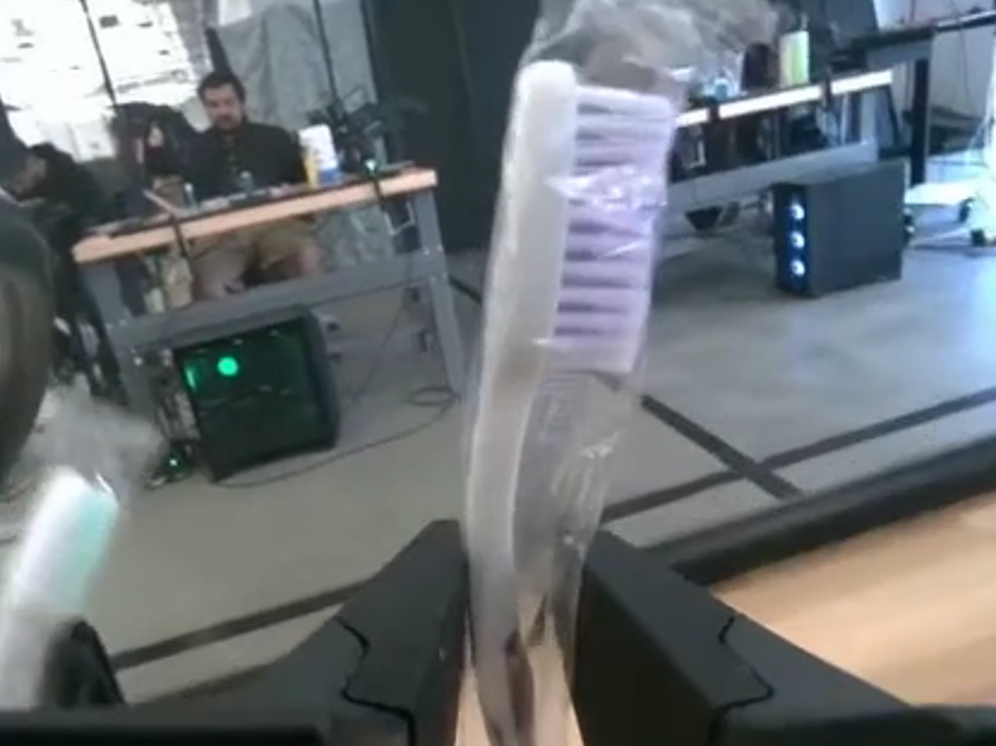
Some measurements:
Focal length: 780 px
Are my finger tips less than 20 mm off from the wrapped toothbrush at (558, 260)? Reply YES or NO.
NO
